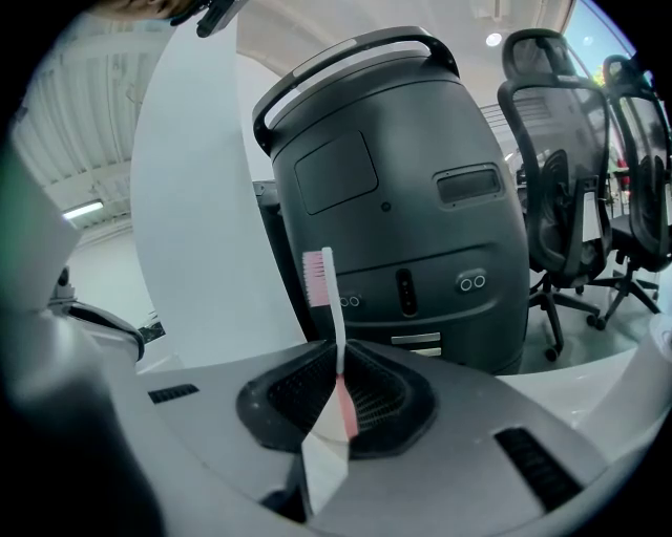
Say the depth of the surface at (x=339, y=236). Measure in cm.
30.3 cm
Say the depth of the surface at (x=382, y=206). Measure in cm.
25.5 cm
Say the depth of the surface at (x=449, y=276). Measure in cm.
24.1 cm
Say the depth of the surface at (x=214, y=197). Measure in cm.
24.2 cm
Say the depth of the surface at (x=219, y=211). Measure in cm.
24.9 cm
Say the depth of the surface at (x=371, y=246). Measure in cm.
28.2 cm
